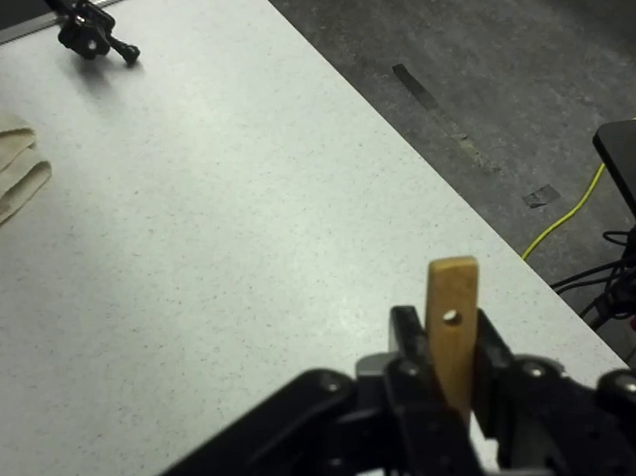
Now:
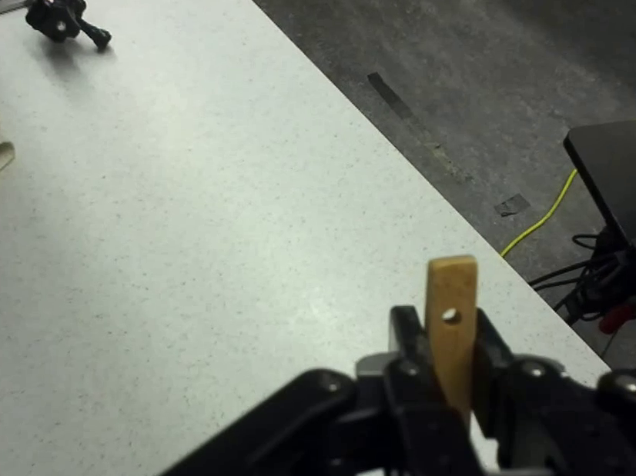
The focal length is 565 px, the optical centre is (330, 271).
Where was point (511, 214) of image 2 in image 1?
[541, 205]
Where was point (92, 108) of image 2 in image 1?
[124, 124]
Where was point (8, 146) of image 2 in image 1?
[46, 165]
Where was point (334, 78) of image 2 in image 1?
[359, 71]
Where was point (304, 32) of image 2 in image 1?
[328, 25]
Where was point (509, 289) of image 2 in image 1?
[536, 298]
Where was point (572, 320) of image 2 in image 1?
[602, 320]
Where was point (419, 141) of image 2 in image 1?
[445, 132]
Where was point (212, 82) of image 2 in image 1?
[239, 94]
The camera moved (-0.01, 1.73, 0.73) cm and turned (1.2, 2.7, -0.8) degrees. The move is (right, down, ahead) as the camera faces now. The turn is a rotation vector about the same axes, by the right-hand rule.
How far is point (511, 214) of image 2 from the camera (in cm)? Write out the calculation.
Match in image 1: (541, 205)
Lens distortion: small
With the camera's turn undone = (541, 205) rotated by (-1.2, -2.7, 0.8) degrees = (512, 221)
Parallax in y = 221 - 214 = 7 px, too small to triangulate
Depth by eye ~ 159.9 cm
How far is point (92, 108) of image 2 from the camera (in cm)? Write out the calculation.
Match in image 1: (124, 124)
Lens distortion: small
With the camera's turn undone = (124, 124) rotated by (-1.2, -2.7, 0.8) degrees = (97, 131)
Parallax in y = 131 - 108 = 23 px
Pixels from centre = 131 - 271 = -140 px
Depth = (focal length * move down - pixels from centre * move ahead) / parallax = (565 * 1.73 - (-140) * 0.73) / 23 = (977.45 - (-102.2)) / 23 = 1079.65 / 23 = 46.9 cm
